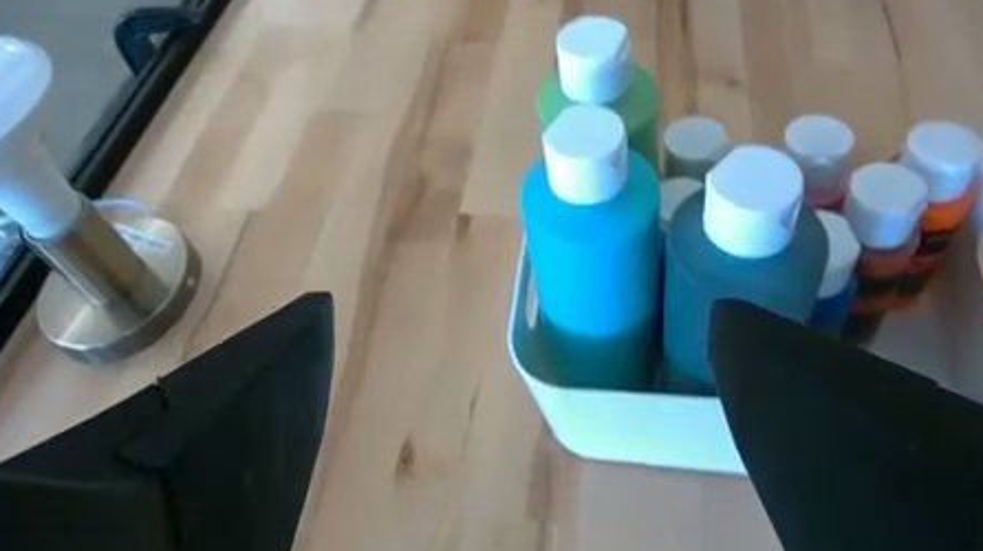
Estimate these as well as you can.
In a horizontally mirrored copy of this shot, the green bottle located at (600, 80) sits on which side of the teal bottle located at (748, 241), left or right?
right
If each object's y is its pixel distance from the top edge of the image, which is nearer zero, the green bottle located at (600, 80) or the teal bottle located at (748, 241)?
the green bottle
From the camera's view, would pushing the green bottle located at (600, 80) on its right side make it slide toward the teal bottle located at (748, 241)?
no
